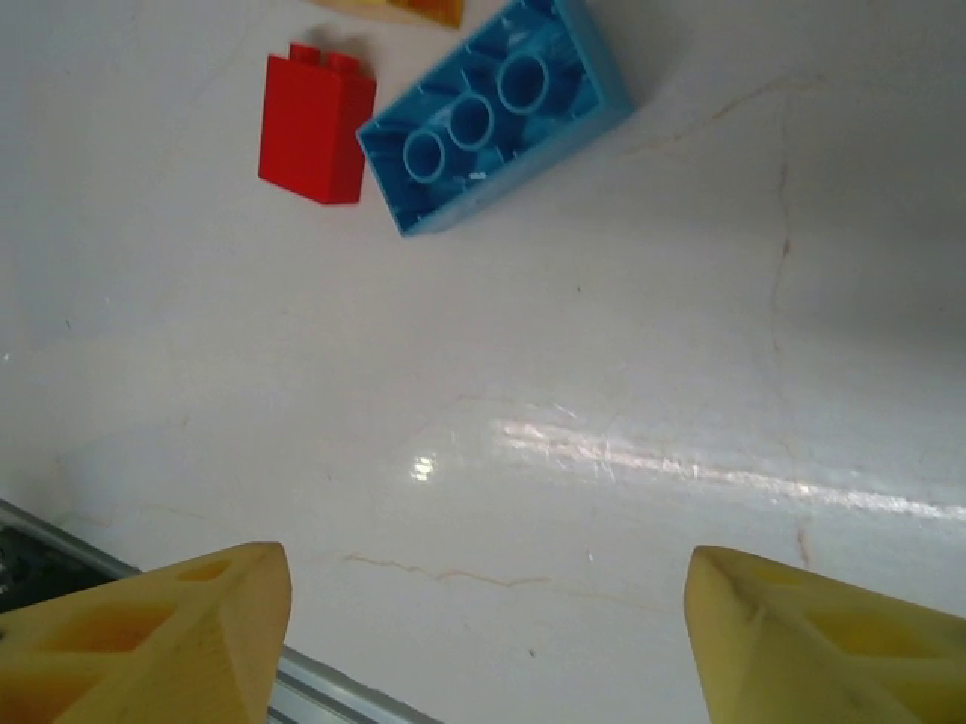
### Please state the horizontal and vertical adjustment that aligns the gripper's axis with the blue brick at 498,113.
0.2 centimetres right, then 6.2 centimetres up

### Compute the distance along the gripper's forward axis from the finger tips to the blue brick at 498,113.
approx. 8.2 centimetres

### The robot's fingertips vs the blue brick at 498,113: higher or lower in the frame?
lower

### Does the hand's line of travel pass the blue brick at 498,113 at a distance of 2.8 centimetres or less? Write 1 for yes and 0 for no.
0

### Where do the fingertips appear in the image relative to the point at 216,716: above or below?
above

